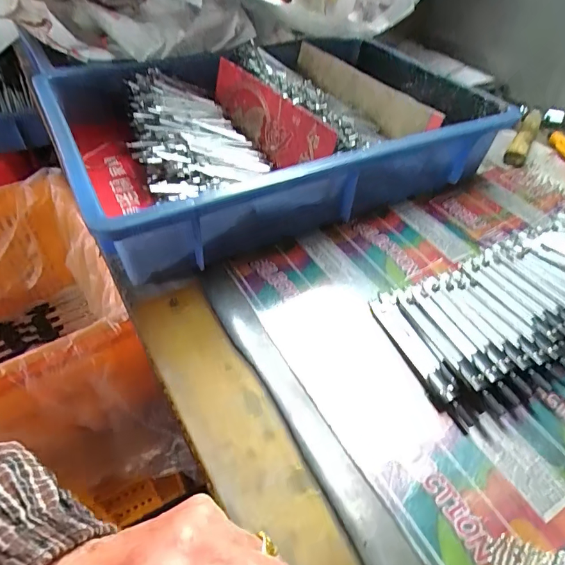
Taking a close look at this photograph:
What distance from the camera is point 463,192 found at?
44.3 cm

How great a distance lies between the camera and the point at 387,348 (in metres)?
0.305

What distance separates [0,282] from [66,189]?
21.7cm

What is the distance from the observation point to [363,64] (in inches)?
22.58

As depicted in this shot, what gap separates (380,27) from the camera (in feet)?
1.587

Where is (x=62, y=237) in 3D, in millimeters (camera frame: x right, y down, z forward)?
(-365, -75, 673)

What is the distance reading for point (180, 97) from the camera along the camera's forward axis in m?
0.453

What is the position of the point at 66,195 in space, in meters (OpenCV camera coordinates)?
(-0.327, -0.133, 0.615)

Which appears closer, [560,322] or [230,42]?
[560,322]

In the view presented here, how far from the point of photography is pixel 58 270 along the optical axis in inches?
28.76

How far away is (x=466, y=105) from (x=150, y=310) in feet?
1.301

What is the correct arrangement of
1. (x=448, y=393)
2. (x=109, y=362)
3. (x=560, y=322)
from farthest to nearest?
(x=109, y=362)
(x=560, y=322)
(x=448, y=393)

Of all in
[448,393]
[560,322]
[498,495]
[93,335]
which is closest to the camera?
[498,495]

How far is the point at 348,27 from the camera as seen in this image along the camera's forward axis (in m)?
0.509

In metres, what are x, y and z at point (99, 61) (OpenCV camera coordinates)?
(-0.209, -0.253, 0.464)

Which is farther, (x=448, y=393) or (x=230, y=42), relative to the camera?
(x=230, y=42)

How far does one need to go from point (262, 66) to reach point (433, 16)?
0.392 m

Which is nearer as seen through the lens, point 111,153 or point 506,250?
point 506,250

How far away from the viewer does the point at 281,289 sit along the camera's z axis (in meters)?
0.337

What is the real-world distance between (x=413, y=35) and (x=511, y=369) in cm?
62.0

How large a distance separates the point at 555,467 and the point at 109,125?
0.499m

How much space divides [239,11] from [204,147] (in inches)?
6.31

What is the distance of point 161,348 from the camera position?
0.295 m
